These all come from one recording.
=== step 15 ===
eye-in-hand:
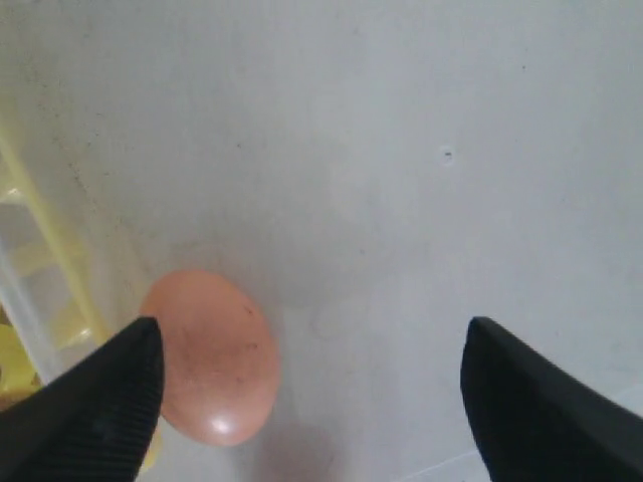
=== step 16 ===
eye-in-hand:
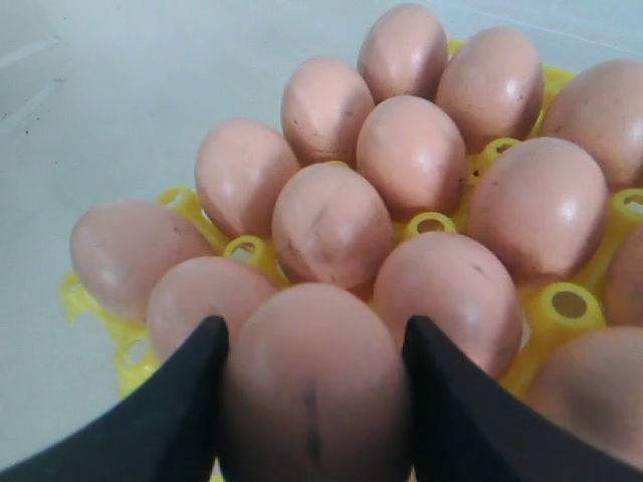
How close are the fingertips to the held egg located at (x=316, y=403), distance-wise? 3.8 centimeters
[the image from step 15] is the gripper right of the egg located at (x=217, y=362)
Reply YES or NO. YES
